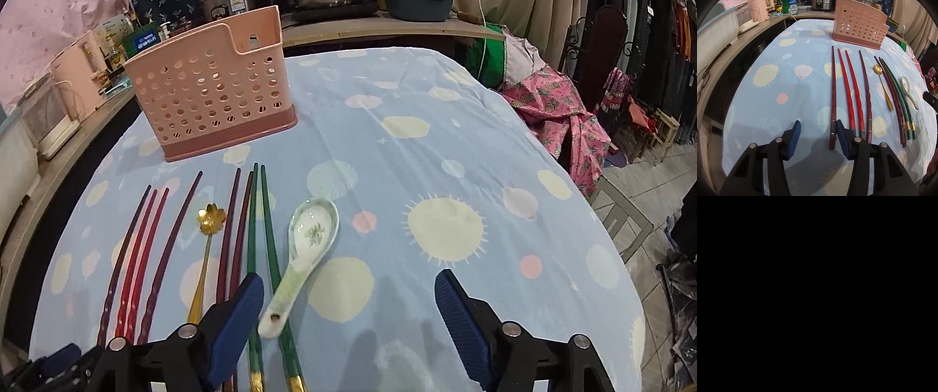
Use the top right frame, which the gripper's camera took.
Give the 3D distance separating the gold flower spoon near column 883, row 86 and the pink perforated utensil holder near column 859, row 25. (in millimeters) I get 184 mm.
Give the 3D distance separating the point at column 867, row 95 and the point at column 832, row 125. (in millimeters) I get 86 mm.
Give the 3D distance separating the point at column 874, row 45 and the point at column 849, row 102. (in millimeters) I get 258 mm.
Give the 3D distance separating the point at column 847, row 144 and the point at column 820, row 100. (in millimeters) I get 82 mm.
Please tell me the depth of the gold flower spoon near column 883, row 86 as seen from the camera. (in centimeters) Somewhere near 16.4 cm.
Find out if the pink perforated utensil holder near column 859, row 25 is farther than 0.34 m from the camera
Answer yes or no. no
